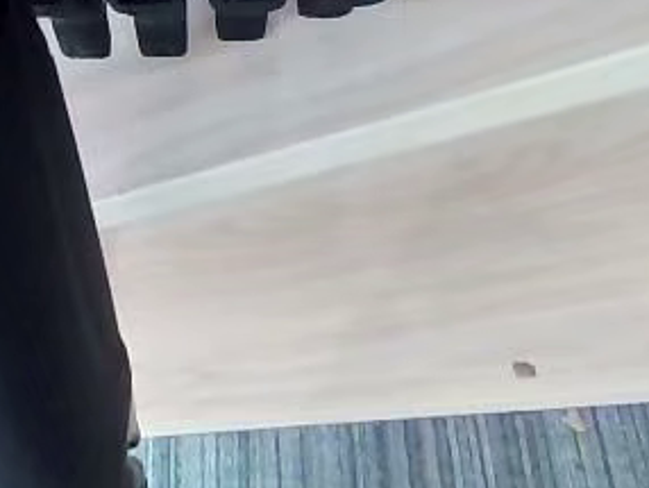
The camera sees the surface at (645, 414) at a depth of 546 mm.
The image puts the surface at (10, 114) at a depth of 57 mm.
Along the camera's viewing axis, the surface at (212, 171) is 174 mm out.
